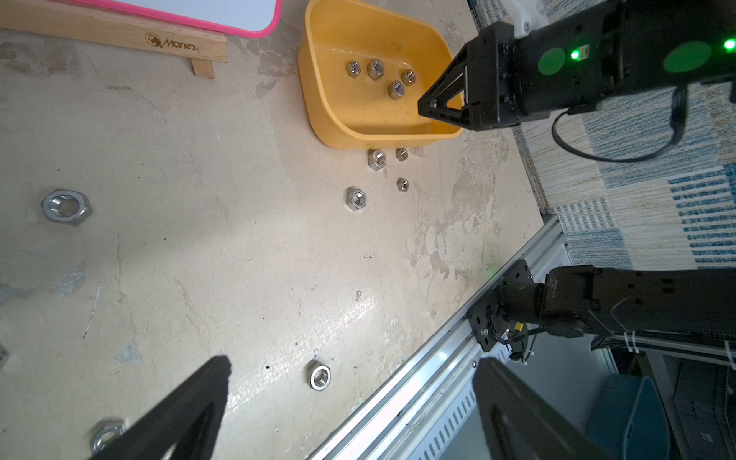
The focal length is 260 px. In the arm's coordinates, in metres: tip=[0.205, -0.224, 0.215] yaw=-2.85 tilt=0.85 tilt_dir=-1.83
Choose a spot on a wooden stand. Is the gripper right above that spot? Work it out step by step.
Wooden stand: at (119, 35)
Going straight down, the gripper lands at: (256, 316)
Error right in the picture ≈ -0.126 m
Error up in the picture ≈ 0.203 m
Picture right, in the arm's axes = (cos(yaw), sin(yaw)) = (cos(-2.85), sin(-2.85)) = (-0.958, -0.287)
Picture up, in the arm's axes = (-sin(yaw), cos(yaw)) = (0.287, -0.958)
Move = error right · picture right + error up · picture up = -0.126 · (-0.958, -0.287) + 0.203 · (0.287, -0.958) = (0.179, -0.158) m
New position = tip + move = (0.205, -0.224) + (0.179, -0.158) = (0.384, -0.382) m
Distance to move = √(0.179² + (-0.158)²) = 0.239 m
Lined up (within 0.02 m)? 0.239 ≥ 0.02, so no
